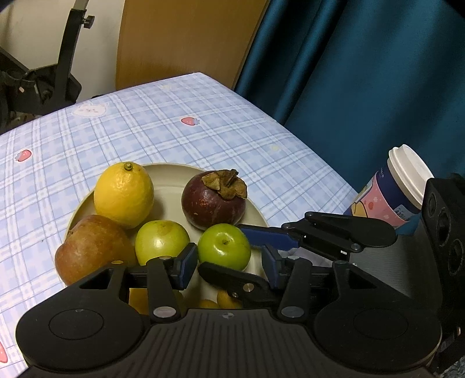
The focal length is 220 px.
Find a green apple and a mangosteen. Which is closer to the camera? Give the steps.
Green apple: at (224, 247), depth ≈ 14.4 cm
Mangosteen: at (214, 201), depth ≈ 17.1 cm
Comparison: 14.4 < 17.1
Closer: green apple
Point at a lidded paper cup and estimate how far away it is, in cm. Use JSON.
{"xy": [392, 192], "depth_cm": 18.5}
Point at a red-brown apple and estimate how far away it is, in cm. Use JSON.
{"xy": [90, 250], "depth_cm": 10.6}
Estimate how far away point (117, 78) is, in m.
0.411
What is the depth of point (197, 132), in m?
0.307
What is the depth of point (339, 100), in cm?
34.6
